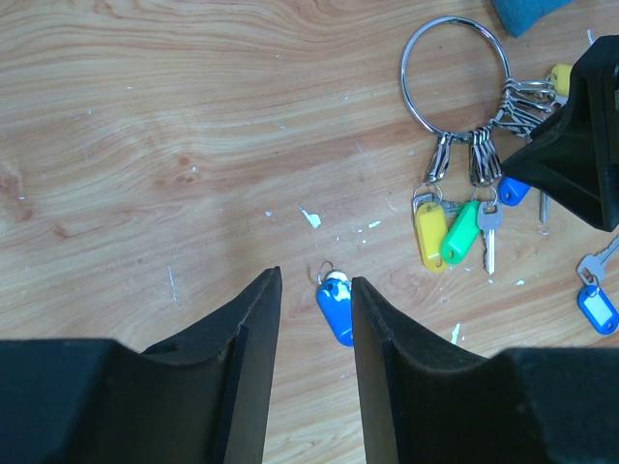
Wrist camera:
- Please check if the fingers are aligned to the blue key seen at (334, 292) within 4 centimeters.
- no
- Should the end effector go left or right so it's aligned with the blue-tagged key seen at (513, 190)?
- Right, no doubt.
- I'm aiming for the green key seen at (458, 241): left or right from here?
- Right!
